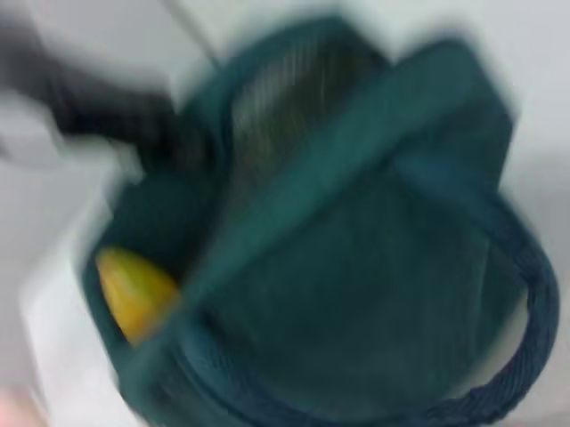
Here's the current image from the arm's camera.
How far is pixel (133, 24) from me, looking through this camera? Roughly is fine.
Close to 129 centimeters.
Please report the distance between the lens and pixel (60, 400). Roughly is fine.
Estimated at 61 centimeters.
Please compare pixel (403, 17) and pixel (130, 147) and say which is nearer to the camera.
That's pixel (130, 147).
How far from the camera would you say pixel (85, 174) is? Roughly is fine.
144 centimeters from the camera.
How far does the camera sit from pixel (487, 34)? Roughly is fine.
51 centimeters.
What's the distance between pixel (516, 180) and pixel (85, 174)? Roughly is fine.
Around 125 centimeters, point to point.
